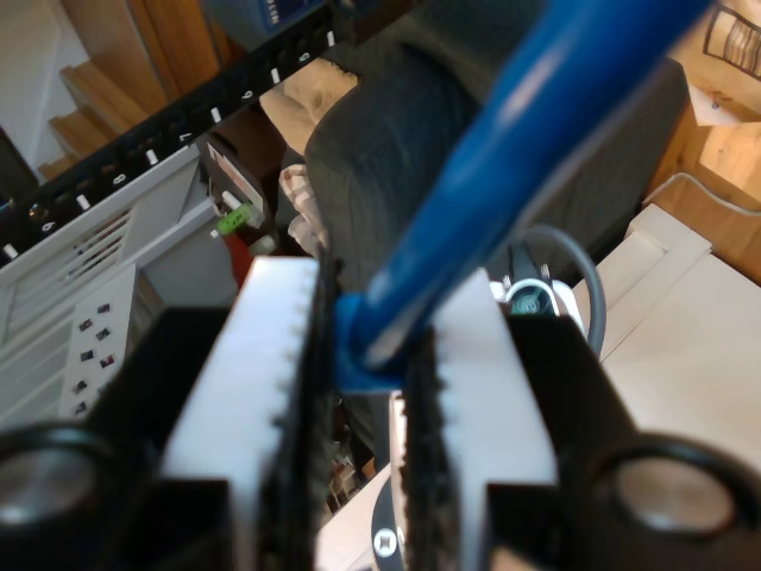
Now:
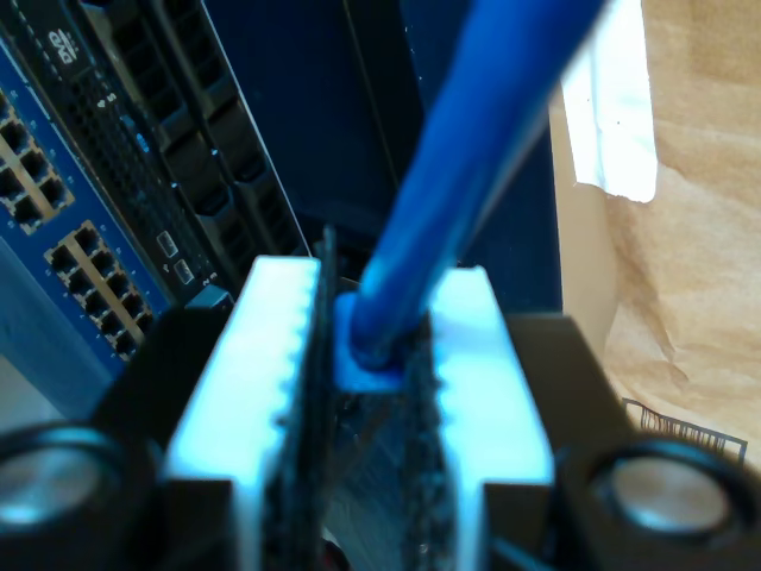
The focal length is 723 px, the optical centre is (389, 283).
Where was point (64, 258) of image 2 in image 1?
out of view
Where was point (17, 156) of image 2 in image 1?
out of view
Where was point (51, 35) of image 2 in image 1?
out of view
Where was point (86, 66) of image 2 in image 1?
out of view
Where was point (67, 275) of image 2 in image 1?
out of view
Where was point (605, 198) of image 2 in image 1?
out of view
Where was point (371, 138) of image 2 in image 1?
out of view
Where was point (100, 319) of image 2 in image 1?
out of view
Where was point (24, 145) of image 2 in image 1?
out of view
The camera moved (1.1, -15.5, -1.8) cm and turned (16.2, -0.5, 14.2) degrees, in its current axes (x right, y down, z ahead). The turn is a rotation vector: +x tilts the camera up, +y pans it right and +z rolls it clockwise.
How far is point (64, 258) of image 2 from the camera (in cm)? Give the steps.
Same point in image 1: out of view, so can't triangulate
Depth ≈ 33.1 cm
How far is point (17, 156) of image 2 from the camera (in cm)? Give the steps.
Same point in image 1: out of view, so can't triangulate
Depth ≈ 30.0 cm
